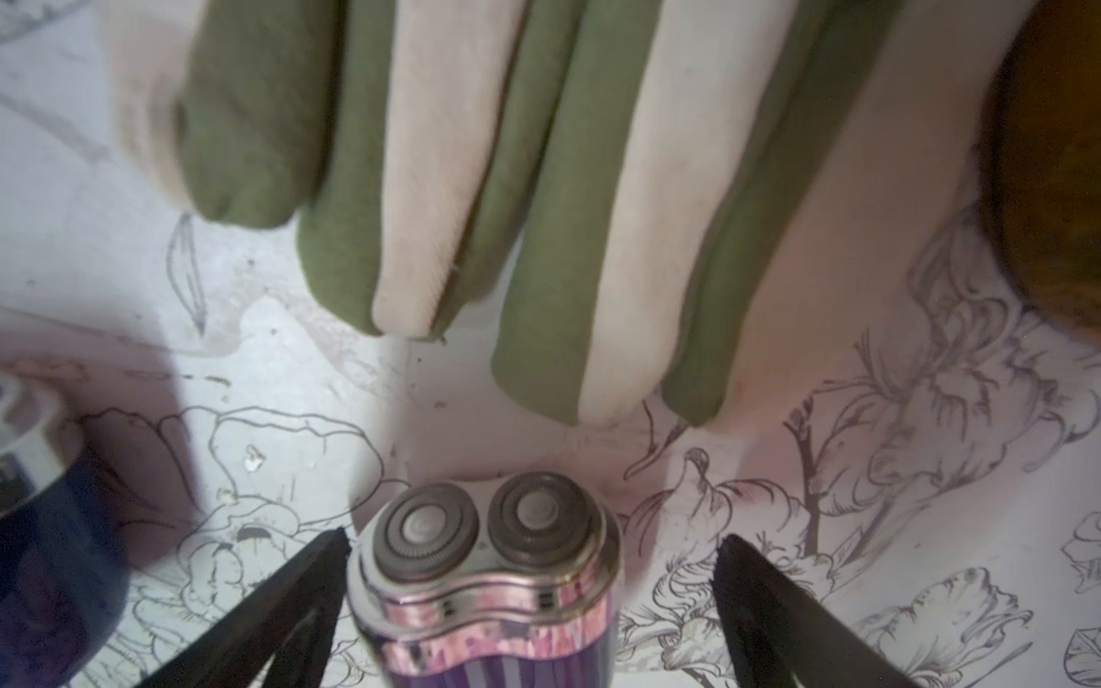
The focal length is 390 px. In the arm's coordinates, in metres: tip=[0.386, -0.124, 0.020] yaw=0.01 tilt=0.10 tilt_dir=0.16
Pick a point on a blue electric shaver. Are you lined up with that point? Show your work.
Blue electric shaver: at (486, 573)
Going straight down, the gripper lands at: (529, 519)
Error right in the image ≈ -0.010 m
Error up in the image ≈ 0.022 m (as if seen from straight overhead; perspective puts the point's pixel below the landing spot)
Image right, in the arm's axes = (cos(yaw), sin(yaw)) = (cos(0.01), sin(0.01)) = (1.000, 0.010)
Image up, in the arm's axes = (-sin(yaw), cos(yaw)) = (-0.010, 1.000)
Move = error right * image right + error up * image up = -0.010 * (1.000, 0.010) + 0.022 * (-0.010, 1.000) = (-0.010, 0.022) m
Target = tip + move = (0.386, -0.124) + (-0.010, 0.022) = (0.376, -0.102) m
Length of the move = sqrt((-0.010)^2 + 0.022^2) = 0.024 m
Lined up (within 0.02 m)? 0.024 >= 0.02, so no
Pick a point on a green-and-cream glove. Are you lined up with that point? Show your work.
Green-and-cream glove: at (416, 178)
Going straight down, the gripper lands at: (529, 519)
Error right in the image ≈ -0.016 m
Error up in the image ≈ 0.082 m
Image right, in the arm's axes = (cos(yaw), sin(yaw)) = (cos(0.01), sin(0.01)) = (1.000, 0.010)
Image up, in the arm's axes = (-sin(yaw), cos(yaw)) = (-0.010, 1.000)
Move = error right * image right + error up * image up = -0.016 * (1.000, 0.010) + 0.082 * (-0.010, 1.000) = (-0.017, 0.082) m
Target = tip + move = (0.386, -0.124) + (-0.017, 0.082) = (0.369, -0.042) m
Length of the move = sqrt((-0.017)^2 + 0.082^2) = 0.084 m
Lined up (within 0.02 m)? 0.084 >= 0.02, so no
